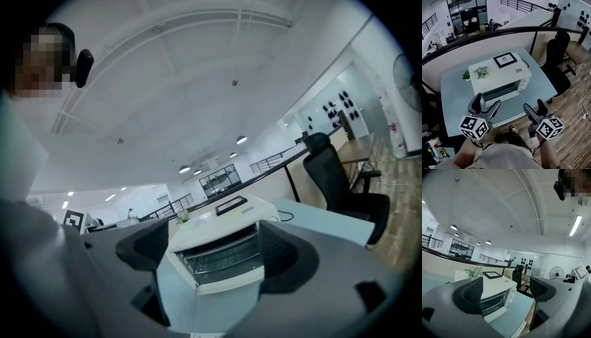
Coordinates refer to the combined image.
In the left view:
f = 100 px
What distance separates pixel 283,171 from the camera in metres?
0.90 m
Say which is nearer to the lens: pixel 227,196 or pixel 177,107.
pixel 227,196
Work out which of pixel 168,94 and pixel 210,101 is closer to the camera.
pixel 168,94
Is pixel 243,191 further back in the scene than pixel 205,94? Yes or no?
no
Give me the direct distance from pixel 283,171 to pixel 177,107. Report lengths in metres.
3.04 m
